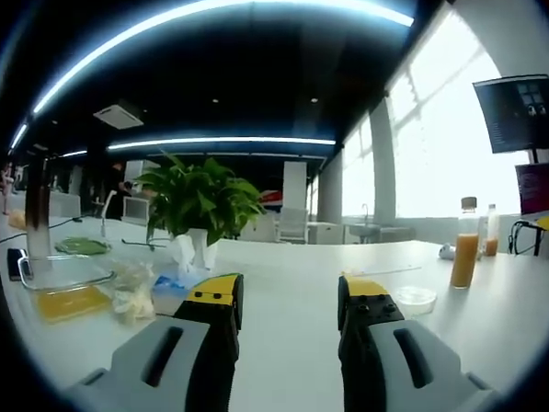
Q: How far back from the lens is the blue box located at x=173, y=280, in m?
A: About 0.266 m.
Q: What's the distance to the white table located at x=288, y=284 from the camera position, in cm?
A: It's about 46.7 cm away.
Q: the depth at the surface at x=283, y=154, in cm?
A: I'd say 527.1 cm.
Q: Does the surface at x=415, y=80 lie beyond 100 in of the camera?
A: No
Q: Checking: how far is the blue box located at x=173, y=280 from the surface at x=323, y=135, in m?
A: approx 4.240 m
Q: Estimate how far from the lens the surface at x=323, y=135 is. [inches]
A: Approximately 156.3 in.
